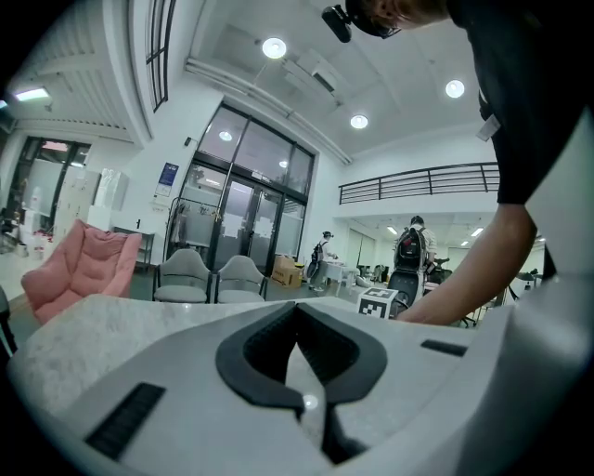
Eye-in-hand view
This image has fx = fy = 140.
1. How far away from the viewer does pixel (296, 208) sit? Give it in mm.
4555 mm
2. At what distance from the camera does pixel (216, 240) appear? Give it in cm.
308.6 cm
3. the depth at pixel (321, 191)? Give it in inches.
188.4 in
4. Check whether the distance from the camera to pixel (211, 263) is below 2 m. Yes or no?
no
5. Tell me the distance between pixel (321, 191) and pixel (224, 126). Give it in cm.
360.3 cm
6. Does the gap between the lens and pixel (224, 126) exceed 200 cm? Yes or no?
yes
